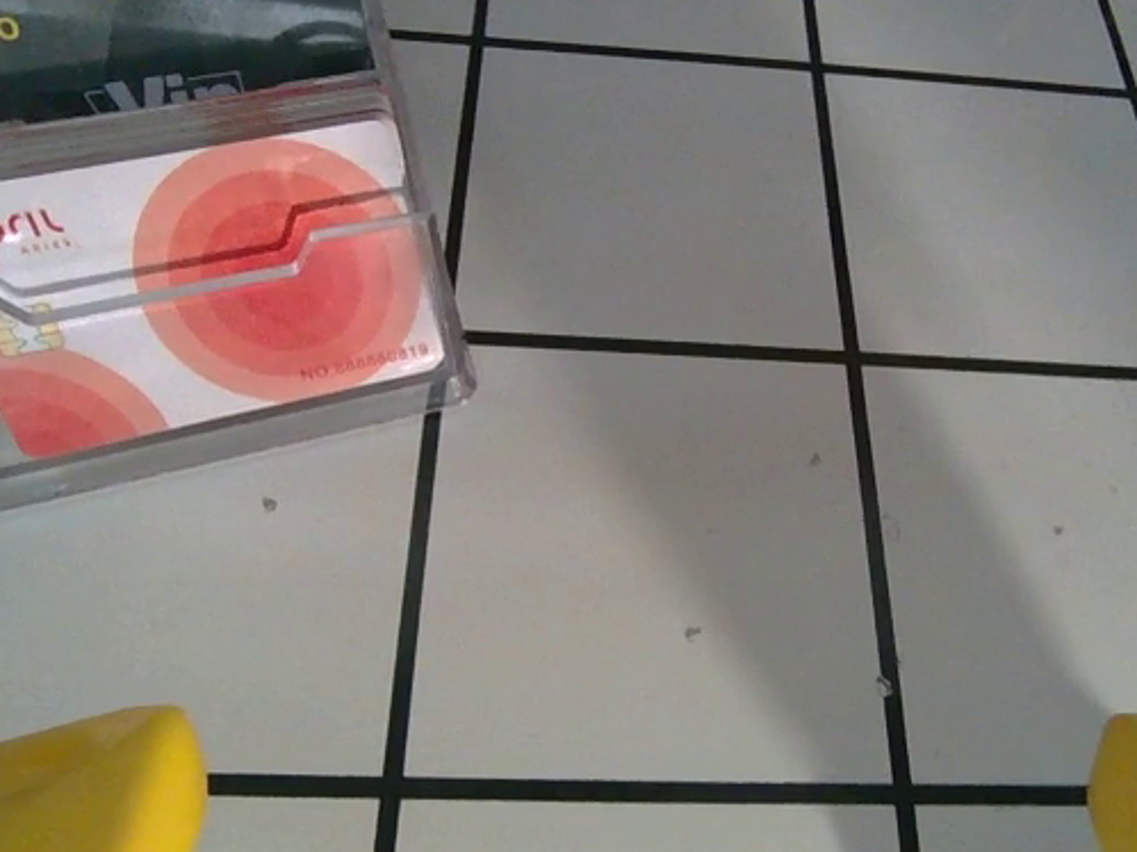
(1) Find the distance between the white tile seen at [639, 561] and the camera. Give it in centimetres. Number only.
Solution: 19
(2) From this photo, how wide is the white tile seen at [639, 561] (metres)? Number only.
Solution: 0.09
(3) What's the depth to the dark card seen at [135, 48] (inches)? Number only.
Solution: 7
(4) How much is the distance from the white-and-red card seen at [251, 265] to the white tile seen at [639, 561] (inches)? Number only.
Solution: 4
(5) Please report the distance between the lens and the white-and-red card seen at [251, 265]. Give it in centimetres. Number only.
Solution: 17
